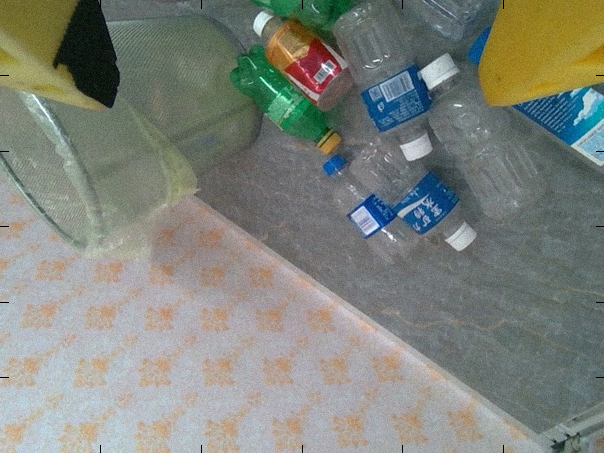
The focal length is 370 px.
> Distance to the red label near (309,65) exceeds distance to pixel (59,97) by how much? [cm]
31.8
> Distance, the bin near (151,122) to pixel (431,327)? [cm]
48.4
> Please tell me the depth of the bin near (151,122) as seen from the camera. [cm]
40.4
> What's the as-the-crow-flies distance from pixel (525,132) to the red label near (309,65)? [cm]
23.0
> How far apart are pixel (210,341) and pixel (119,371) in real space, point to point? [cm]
14.2
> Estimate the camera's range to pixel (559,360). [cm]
46.9
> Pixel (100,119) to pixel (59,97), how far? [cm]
30.8
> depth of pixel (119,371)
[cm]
56.5
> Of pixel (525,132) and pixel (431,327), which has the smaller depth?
pixel (525,132)
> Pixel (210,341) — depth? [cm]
62.2
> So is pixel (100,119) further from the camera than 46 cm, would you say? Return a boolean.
false
